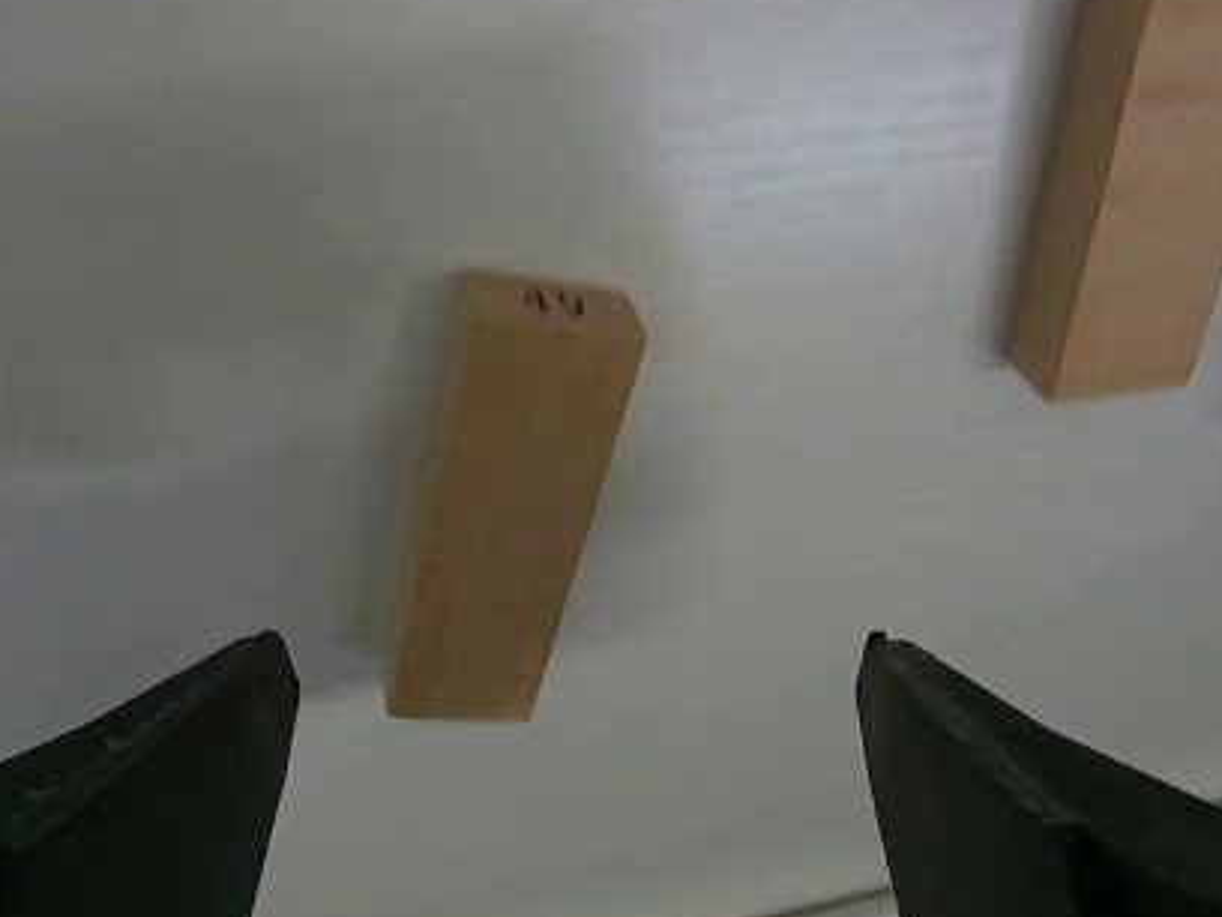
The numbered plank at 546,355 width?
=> Around 2.5 centimetres across.
